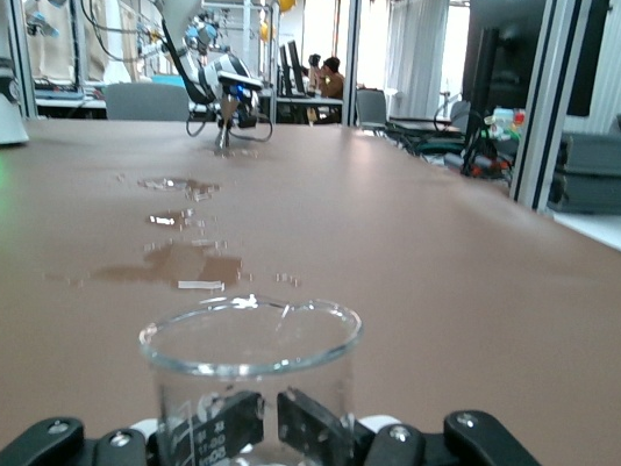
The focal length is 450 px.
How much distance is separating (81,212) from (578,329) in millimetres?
563

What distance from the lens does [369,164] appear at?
3.319 feet

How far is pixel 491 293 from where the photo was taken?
413 millimetres

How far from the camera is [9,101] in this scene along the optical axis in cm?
96.5

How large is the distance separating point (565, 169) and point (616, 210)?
0.114 m

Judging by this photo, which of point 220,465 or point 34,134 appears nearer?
point 220,465

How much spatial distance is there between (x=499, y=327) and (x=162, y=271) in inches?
11.72

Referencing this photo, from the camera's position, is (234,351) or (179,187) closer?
(234,351)

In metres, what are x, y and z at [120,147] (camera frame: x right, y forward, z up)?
(-0.456, 1.065, 0.206)

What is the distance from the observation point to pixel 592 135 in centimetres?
72.3

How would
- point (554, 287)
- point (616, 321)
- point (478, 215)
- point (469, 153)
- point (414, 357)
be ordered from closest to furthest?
point (414, 357)
point (616, 321)
point (554, 287)
point (478, 215)
point (469, 153)

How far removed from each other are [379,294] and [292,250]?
0.406ft

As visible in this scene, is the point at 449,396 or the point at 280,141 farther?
the point at 280,141

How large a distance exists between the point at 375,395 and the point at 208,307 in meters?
0.156

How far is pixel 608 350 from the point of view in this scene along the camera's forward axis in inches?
13.11

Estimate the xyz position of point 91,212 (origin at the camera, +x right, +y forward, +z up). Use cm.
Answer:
(-28.5, 57.8, 2.7)

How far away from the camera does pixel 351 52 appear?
167.5 cm

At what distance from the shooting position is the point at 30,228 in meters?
0.510

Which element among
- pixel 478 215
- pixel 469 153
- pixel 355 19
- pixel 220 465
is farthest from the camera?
pixel 355 19

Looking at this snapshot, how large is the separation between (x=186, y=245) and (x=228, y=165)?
45.5 cm

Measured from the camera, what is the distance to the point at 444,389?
0.280 metres

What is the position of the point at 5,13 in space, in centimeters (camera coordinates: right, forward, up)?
(-63.3, 90.8, 45.6)

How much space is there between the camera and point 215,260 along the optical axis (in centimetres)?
45.2
